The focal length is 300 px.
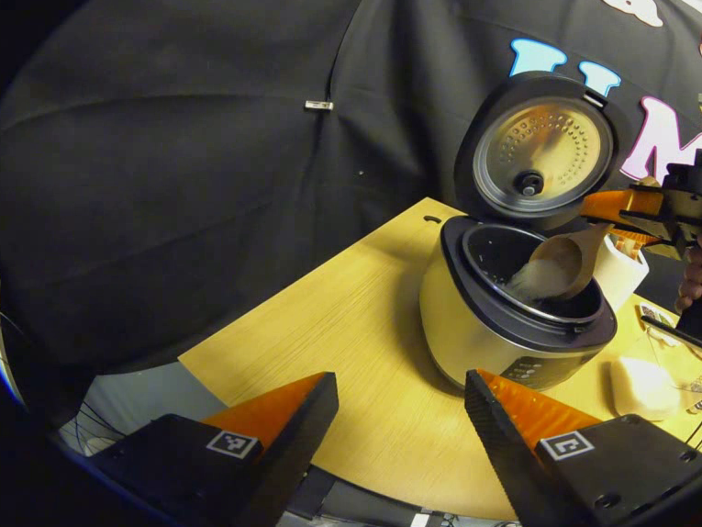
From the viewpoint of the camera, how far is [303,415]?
0.105m

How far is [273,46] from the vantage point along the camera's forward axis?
1.723 ft

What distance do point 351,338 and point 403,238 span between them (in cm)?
32.2

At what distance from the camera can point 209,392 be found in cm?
27.2

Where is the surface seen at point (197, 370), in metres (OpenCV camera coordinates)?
(-0.183, 0.141, 0.288)

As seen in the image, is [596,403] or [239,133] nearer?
[596,403]

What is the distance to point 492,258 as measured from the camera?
38.9 cm

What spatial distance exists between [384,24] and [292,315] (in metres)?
0.954

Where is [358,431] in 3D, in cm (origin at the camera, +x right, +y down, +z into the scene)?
(-0.1, 20.4, 26.5)

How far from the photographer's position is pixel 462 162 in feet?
1.086

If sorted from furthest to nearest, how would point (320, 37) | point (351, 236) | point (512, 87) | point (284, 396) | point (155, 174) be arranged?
point (351, 236)
point (320, 37)
point (155, 174)
point (512, 87)
point (284, 396)

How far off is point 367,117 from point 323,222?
0.425 metres

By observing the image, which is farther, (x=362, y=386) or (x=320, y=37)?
(x=320, y=37)

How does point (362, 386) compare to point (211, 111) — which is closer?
point (362, 386)

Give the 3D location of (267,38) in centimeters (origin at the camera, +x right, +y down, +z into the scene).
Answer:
(-24.1, -60.7, 49.1)

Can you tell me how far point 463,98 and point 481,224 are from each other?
556 mm

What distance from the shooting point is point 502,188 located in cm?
35.6

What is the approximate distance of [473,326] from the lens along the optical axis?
251 millimetres

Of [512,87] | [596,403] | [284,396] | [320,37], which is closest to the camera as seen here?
[284,396]

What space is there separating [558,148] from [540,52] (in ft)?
1.843

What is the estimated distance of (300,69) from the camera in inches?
25.16

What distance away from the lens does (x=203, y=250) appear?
74.8 centimetres

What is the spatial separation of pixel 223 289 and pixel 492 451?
3.024 feet
